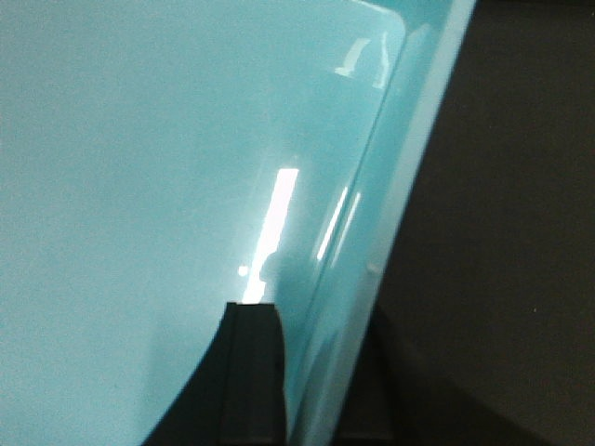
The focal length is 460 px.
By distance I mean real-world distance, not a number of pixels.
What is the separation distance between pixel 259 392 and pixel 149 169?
4.04 inches

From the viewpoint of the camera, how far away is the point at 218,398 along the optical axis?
0.241ft

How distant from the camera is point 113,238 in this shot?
159 mm

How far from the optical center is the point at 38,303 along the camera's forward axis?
6.43 inches

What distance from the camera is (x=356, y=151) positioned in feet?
0.545

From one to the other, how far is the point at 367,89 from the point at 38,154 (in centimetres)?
11.9

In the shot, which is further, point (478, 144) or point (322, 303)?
point (478, 144)

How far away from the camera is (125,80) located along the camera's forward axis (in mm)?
163

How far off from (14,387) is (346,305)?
0.136 metres

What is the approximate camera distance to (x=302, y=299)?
0.162 metres

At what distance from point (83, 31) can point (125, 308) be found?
10.2cm

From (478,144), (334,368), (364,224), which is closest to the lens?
(334,368)

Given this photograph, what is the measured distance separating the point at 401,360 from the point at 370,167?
0.089 metres

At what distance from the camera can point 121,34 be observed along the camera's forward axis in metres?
0.168

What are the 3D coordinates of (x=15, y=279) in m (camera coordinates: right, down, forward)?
(-0.100, 0.026, 0.164)

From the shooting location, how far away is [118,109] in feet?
0.530

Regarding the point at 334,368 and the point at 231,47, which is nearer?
the point at 334,368

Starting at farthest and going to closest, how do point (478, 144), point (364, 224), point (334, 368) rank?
point (478, 144) → point (364, 224) → point (334, 368)

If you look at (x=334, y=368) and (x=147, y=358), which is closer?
(x=334, y=368)

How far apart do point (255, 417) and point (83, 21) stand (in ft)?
0.531

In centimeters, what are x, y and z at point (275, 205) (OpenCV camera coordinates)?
(-0.8, -0.1, 15.9)

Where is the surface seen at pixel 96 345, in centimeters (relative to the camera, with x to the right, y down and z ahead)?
(-7.0, 4.8, 16.2)

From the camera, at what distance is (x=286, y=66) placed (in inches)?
6.24
